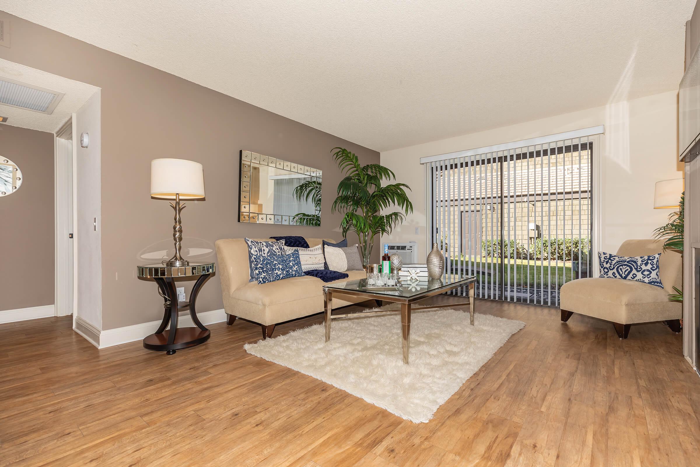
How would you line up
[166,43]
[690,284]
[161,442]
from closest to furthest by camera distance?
[161,442] < [690,284] < [166,43]

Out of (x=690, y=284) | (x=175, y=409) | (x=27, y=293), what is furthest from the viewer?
(x=27, y=293)

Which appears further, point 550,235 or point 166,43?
point 550,235

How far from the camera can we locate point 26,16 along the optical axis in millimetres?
2381

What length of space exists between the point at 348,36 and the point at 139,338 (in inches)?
124

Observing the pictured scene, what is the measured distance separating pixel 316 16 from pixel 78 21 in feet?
5.69

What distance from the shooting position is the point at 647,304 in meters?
2.91

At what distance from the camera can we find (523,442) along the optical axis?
1.48m

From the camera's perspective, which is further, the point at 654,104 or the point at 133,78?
the point at 654,104

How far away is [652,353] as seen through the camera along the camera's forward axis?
256 cm

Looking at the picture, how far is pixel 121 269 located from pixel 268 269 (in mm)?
1256

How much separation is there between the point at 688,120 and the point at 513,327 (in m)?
2.05

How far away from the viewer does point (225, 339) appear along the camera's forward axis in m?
2.99

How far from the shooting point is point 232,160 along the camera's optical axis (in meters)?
3.79

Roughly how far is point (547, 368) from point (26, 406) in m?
3.13

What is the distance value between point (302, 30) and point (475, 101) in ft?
7.51

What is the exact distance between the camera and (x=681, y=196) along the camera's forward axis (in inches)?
125

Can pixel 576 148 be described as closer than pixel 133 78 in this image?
No

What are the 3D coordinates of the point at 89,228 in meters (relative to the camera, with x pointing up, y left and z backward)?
(0.05, 2.34, -3.02)

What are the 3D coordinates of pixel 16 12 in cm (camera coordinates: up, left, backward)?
(154, 233, -234)

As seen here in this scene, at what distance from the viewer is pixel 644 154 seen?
3.87 metres

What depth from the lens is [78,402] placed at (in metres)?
1.86

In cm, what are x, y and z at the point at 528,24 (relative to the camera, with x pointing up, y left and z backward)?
(157, -134, -253)
